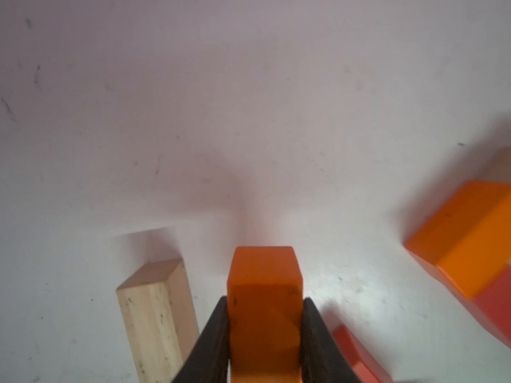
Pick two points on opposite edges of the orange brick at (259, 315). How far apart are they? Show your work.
True size ~ 2.6 cm
Edges: (229, 315), (301, 315)
Apparent size = 301 - 229 = 72 px
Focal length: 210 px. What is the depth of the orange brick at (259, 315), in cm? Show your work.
Depth = focal length * true size / apparent size = 210 * 2.6 / 72 = 7.6 cm
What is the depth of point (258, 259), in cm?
9.0
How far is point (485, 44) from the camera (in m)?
0.133
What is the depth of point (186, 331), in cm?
13.6
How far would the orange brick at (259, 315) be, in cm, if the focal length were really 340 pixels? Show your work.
Depth = focal length * true size / apparent size = 340 * 2.6 / 72 = 12.3 cm
